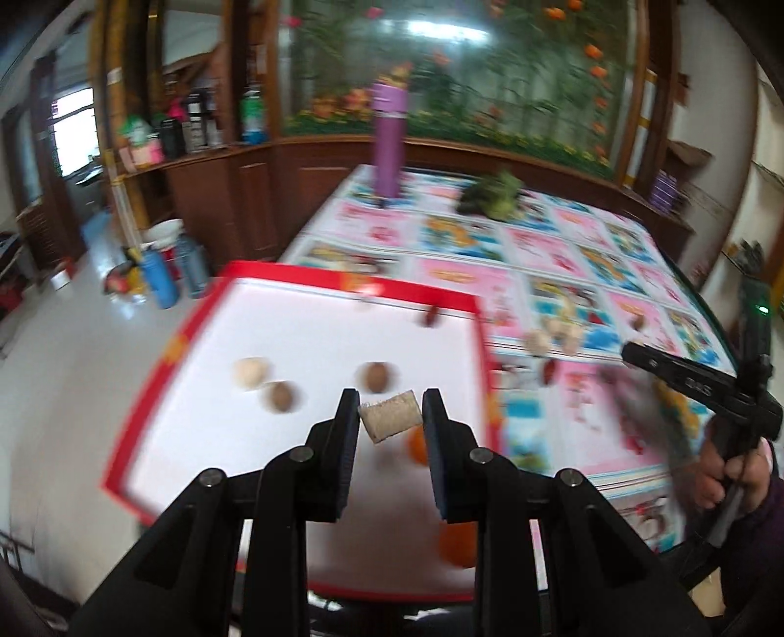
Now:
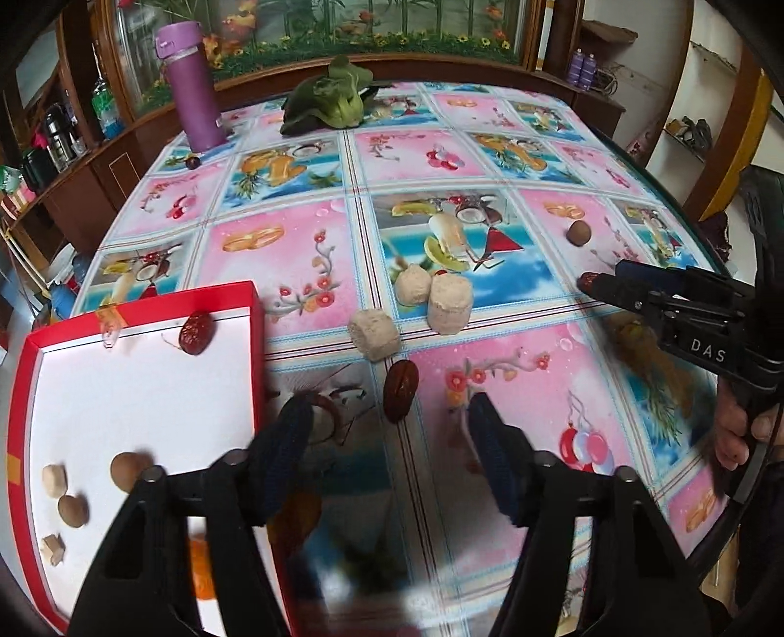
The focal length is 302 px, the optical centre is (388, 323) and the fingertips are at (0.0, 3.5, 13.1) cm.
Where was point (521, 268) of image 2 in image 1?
[604, 335]
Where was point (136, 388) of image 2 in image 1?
[376, 333]
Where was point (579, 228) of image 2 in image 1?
[639, 321]
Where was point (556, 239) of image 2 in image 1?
[624, 324]
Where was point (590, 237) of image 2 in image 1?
[645, 327]
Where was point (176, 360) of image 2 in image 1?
[413, 327]
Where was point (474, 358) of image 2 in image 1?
[581, 370]
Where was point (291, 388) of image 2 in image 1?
[492, 360]
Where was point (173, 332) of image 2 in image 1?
[405, 311]
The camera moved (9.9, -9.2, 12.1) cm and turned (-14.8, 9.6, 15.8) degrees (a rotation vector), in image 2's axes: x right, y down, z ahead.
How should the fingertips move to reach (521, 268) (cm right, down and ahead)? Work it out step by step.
In image 1: (604, 335)
Lens distortion: too large to triangulate
Depth by eye ~ 20.3 cm
Right of the camera ~ 9.7 cm
Down from the camera ~ -4.0 cm
Offset = (right, down, depth) - fingertips = (9.7, -4.0, 20.3) - (0.0, 3.5, 13.1) = (9.7, -7.5, 7.2) cm
Between the fingers? no
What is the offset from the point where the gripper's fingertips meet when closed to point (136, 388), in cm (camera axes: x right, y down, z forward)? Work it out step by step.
In image 1: (376, 333)
Lens distortion: too large to triangulate
Depth by eye ~ 14.0 cm
Right of the camera ~ -16.2 cm
Down from the camera ~ 4.2 cm
Offset = (right, down, depth) - fingertips = (-16.2, 4.2, 14.0) - (0.0, 3.5, 13.1) = (-16.2, 0.7, 0.9) cm
Between the fingers? no
